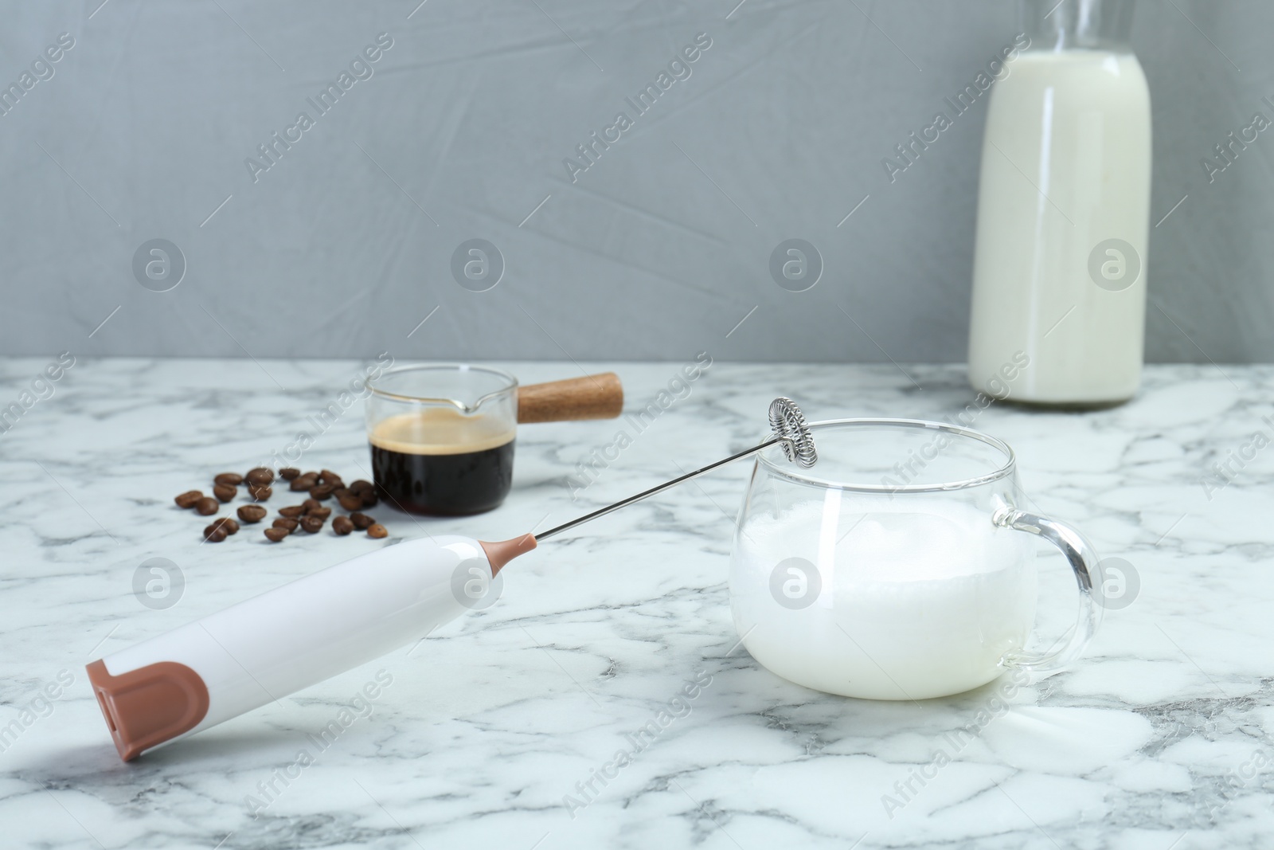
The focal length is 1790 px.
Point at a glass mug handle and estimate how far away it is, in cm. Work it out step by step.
Position in the image: (1082, 579)
Edge pixels: (1051, 520), (1067, 665)
Apparent size = sqrt((1067 - 1051)^2 + (665 - 520)^2) = 146 px
Real size ≈ 4.4 cm
Depth = focal length * real size / apparent size = 1790 * 4.4 / 146 = 53.9 cm
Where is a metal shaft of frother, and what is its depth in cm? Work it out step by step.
Position in the image: (783, 433)
Edge pixels: (537, 538), (806, 426)
Apparent size = sqrt((806 - 537)^2 + (538 - 426)^2) = 291 px
Real size ≈ 9.7 cm
Depth = focal length * real size / apparent size = 1790 * 9.7 / 291 = 59.7 cm
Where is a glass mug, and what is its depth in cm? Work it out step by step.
Position in the image: (896, 562)
Edge pixels: (736, 547), (1092, 582)
Apparent size = sqrt((1092 - 736)^2 + (582 - 547)^2) = 358 px
Real size ≈ 11.0 cm
Depth = focal length * real size / apparent size = 1790 * 11.0 / 358 = 55.0 cm
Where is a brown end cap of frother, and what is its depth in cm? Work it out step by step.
Position in the image: (148, 703)
Edge pixels: (99, 705), (207, 700)
Apparent size = sqrt((207 - 99)^2 + (705 - 700)^2) = 108 px
Real size ≈ 3.2 cm
Depth = focal length * real size / apparent size = 1790 * 3.2 / 108 = 53.0 cm
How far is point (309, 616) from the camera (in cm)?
55.0
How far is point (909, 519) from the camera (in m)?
0.559
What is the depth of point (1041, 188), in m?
0.875
